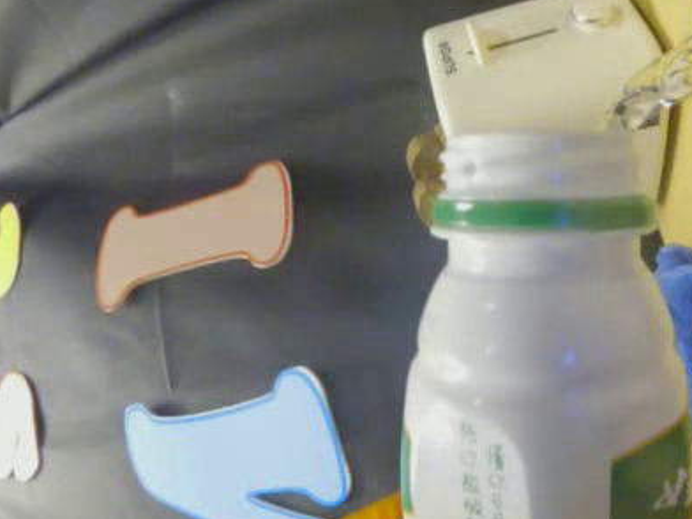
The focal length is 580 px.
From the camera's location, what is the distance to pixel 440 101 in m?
0.355

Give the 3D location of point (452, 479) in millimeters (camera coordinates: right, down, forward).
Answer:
(16, 42, 88)

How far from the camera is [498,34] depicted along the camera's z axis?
343 mm

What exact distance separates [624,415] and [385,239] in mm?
518

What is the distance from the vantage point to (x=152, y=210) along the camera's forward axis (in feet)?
2.378

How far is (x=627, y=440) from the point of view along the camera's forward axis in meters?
0.076

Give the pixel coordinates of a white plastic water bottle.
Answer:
(542,445)

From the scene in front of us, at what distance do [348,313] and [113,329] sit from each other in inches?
13.34

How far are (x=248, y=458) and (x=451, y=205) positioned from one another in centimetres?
58.9

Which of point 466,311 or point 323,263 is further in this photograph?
point 323,263

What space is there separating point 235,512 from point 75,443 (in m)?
0.288

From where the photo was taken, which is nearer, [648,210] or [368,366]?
[648,210]

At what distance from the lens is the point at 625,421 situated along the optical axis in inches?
2.99

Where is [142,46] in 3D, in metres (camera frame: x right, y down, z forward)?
(-0.289, -0.302, 0.670)

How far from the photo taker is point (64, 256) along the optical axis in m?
0.777

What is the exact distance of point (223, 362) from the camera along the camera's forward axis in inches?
24.91

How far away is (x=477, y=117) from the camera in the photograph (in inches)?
13.41

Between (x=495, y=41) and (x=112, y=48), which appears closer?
(x=495, y=41)
